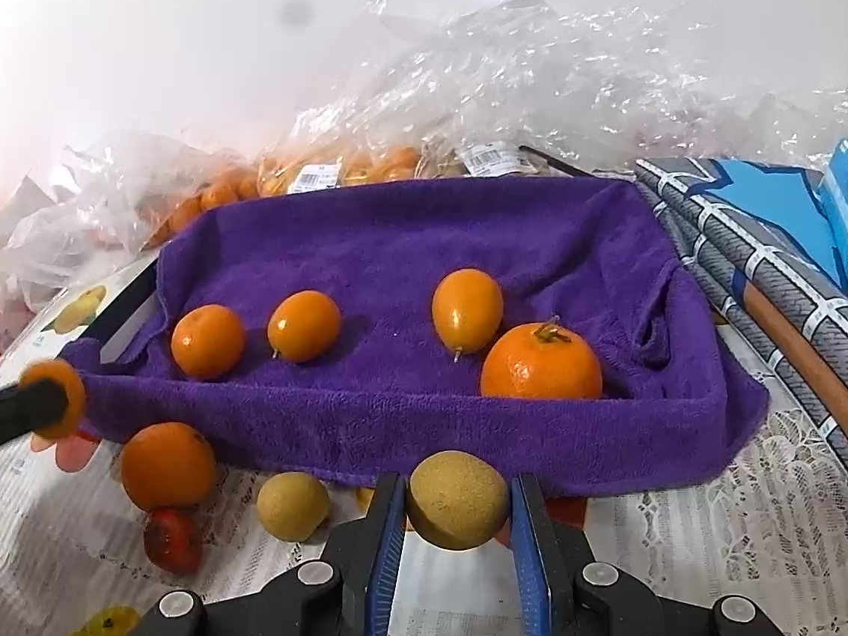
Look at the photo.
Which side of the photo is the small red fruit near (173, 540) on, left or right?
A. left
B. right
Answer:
A
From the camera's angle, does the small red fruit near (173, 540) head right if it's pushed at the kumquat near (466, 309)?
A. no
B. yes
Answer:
B
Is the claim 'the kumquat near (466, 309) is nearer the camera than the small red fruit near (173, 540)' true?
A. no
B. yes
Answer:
A
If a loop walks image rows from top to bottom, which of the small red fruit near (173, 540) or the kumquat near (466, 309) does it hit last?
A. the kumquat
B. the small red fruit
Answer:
B
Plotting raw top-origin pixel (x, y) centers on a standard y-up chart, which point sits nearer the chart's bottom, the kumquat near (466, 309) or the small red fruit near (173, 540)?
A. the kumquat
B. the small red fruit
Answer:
A
